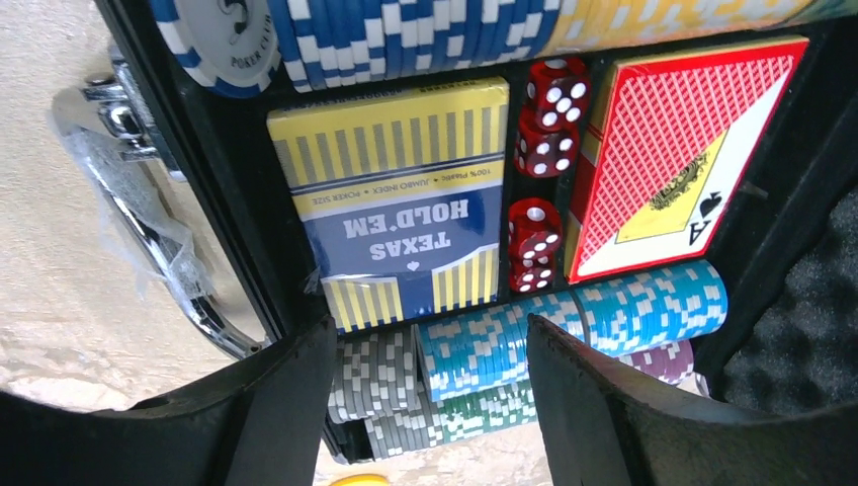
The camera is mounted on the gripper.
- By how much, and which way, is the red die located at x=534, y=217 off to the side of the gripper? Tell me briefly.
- Should be 3.8 cm right.
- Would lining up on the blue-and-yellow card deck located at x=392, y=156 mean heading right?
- No
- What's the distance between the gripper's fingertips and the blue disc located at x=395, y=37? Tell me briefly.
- Around 9.2 cm, I'd say.
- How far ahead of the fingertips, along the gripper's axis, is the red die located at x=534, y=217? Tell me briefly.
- 3.8 cm in the pointing direction.
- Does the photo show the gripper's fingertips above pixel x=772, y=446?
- Yes.
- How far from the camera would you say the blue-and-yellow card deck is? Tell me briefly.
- Roughly 12.4 cm from the viewpoint.
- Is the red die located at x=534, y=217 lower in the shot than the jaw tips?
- No.
